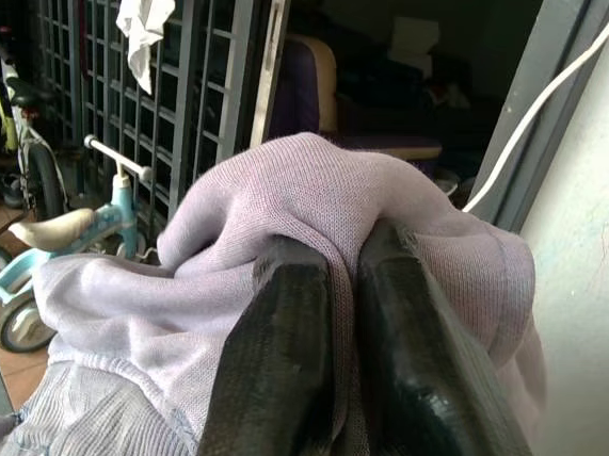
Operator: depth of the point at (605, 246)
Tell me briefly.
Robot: It's 24.1 inches away.
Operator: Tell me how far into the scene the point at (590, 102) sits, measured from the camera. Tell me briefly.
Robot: Roughly 23.1 inches from the viewpoint.
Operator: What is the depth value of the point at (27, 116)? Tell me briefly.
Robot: That's 57.3 inches.
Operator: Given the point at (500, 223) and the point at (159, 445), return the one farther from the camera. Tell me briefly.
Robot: Probably the point at (500, 223).
